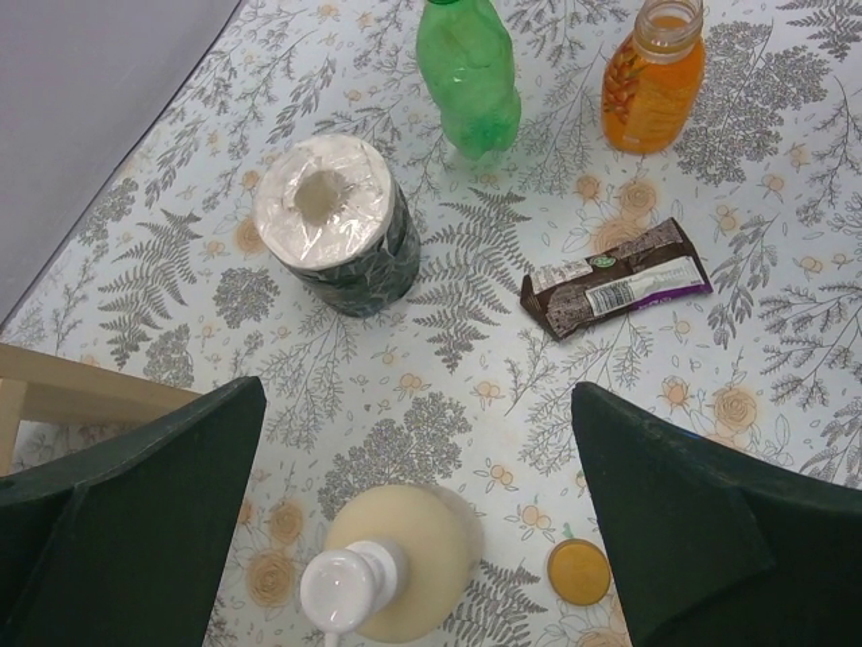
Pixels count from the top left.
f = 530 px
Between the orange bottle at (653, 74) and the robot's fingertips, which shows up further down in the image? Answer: the robot's fingertips
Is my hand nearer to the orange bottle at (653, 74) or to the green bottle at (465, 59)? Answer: the green bottle
